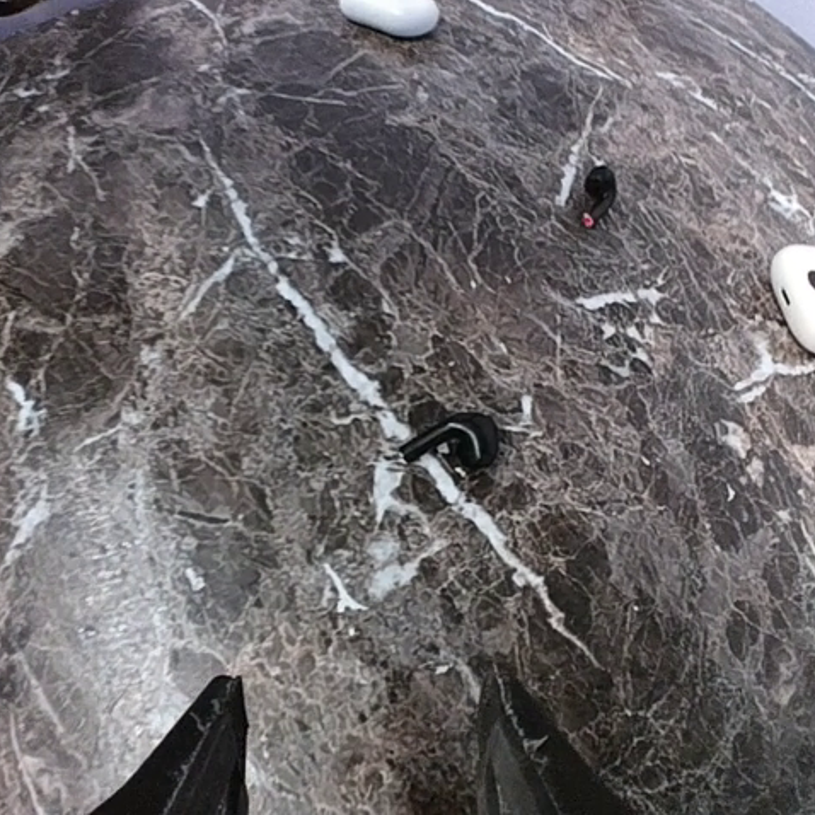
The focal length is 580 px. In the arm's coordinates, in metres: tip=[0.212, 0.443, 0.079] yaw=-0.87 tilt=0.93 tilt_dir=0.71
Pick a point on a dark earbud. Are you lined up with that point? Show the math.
Dark earbud: at (469, 432)
Where the gripper would land if it went straight down: (365, 699)
Gap right in the image ≈ 0.032 m
Gap up in the image ≈ 0.079 m
Image right, in the arm's axes = (cos(yaw), sin(yaw)) = (cos(-0.87), sin(-0.87)) = (0.645, -0.764)
Image up, in the arm's axes = (-sin(yaw), cos(yaw)) = (0.764, 0.645)
Move = gap right * image right + gap up * image up = 0.032 * (0.645, -0.764) + 0.079 * (0.764, 0.645) = (0.081, 0.027) m
Target = tip + move = (0.212, 0.443) + (0.081, 0.027) = (0.293, 0.470) m
Length of the move = sqrt(0.081^2 + 0.027^2) = 0.085 m
Lined up (within 0.02 m)? 0.085 >= 0.02, so no
